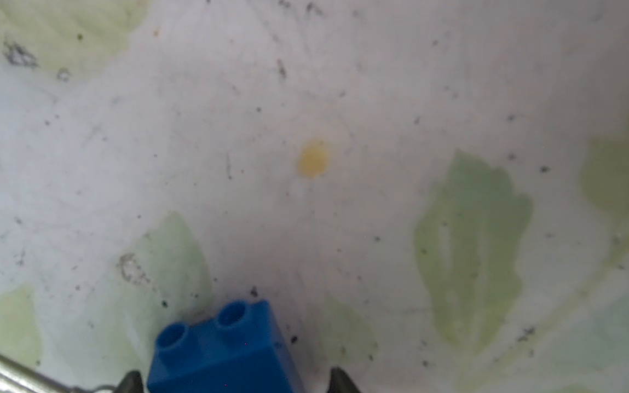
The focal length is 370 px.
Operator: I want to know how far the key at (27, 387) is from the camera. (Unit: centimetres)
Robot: 9.2 centimetres
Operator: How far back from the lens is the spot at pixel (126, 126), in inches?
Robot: 2.9 inches
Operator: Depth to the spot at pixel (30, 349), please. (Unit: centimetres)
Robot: 8.8 centimetres
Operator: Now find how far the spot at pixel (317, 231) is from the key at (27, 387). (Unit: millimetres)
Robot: 92 millimetres
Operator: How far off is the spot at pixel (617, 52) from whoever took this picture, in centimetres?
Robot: 8.9 centimetres
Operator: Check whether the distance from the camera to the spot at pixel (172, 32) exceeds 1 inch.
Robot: Yes
